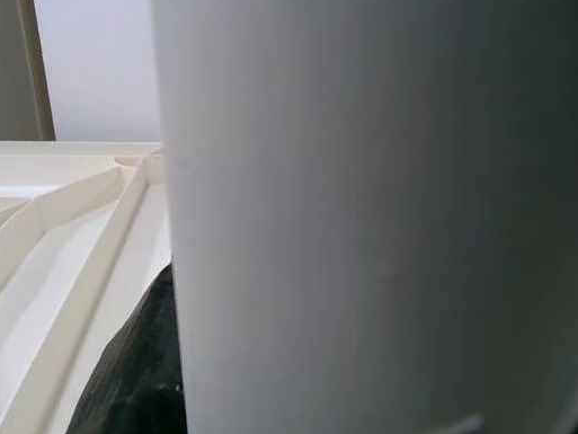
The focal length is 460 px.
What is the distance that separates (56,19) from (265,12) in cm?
57.7

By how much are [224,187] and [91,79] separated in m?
0.56

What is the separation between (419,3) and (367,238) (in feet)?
0.08

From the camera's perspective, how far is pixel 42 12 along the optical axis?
0.51 m

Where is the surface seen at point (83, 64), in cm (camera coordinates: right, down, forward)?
(-24.7, -18.3, 53.3)

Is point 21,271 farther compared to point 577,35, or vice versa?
point 21,271

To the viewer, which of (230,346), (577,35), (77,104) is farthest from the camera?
(77,104)

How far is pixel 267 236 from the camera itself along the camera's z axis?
0.06m

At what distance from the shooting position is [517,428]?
64mm

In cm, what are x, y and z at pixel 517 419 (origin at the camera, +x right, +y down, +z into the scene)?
(3.0, 2.7, 6.3)

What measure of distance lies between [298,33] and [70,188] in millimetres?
408

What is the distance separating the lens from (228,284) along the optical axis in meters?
0.06

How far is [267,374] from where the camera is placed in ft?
0.20

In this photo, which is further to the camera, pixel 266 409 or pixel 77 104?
pixel 77 104

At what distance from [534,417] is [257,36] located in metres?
0.06

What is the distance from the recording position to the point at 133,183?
16.13 inches

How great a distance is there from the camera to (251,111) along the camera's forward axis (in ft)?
0.17

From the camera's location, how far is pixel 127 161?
47.5 centimetres

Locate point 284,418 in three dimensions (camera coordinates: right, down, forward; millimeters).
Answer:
(-1, 27, 63)

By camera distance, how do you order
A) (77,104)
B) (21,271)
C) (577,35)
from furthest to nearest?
(77,104) → (21,271) → (577,35)

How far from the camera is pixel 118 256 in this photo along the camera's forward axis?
0.32 m

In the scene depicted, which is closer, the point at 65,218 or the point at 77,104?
the point at 65,218
